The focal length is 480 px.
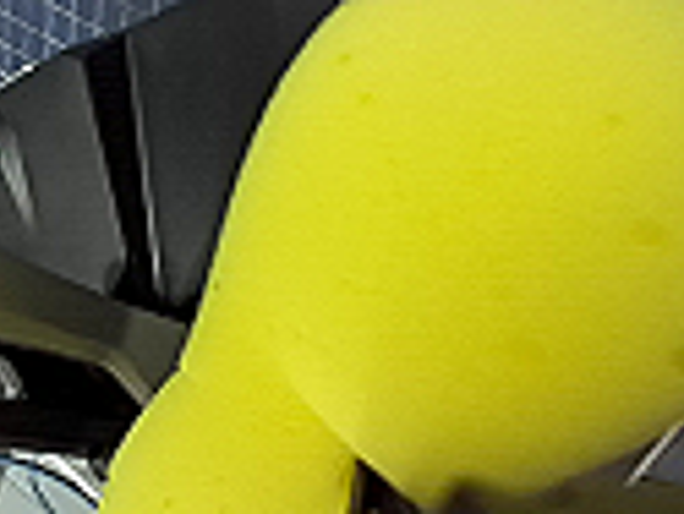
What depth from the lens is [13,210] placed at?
469 mm

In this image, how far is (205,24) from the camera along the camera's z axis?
0.37 meters

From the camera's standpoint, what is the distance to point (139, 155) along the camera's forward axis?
0.42 metres

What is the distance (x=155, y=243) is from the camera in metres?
0.43

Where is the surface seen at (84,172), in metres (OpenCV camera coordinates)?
(-0.228, -0.075, 0.411)

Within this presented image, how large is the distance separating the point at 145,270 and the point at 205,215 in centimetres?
8.3

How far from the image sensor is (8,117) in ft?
1.46

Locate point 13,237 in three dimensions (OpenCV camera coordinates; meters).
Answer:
(-0.345, -0.020, 0.481)

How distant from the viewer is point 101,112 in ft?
1.31

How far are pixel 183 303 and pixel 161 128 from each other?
0.16m

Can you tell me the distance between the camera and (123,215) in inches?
16.12

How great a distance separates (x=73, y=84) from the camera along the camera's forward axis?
15.56 inches

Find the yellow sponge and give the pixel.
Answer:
(484, 259)

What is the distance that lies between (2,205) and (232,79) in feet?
0.99

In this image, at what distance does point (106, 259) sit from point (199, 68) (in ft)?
0.62
